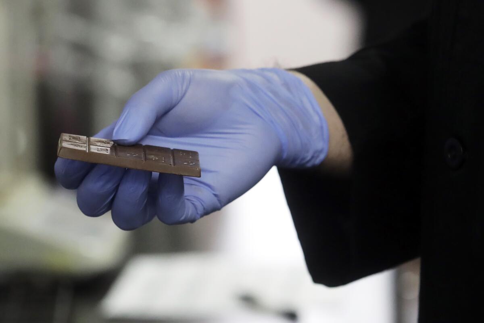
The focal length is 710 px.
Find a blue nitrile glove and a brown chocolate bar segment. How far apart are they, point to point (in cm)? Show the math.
Blue nitrile glove: pixel (208, 128), depth ≈ 52.7 cm
Brown chocolate bar segment: pixel (130, 155), depth ≈ 43.9 cm
Gap across the image ≈ 4.9 cm
Depth gap = 52.7 − 43.9 = 8.8 cm
Straight-line distance = √(gap across the image² + depth gap²) = √(4.9² + 8.8²) = 10.1 cm
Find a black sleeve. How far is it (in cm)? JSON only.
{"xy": [379, 164], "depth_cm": 56.8}
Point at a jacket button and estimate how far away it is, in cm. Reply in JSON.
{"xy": [454, 153], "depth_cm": 48.1}
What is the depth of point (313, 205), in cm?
58.8
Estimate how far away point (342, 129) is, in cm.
56.5
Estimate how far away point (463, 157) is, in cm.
47.3
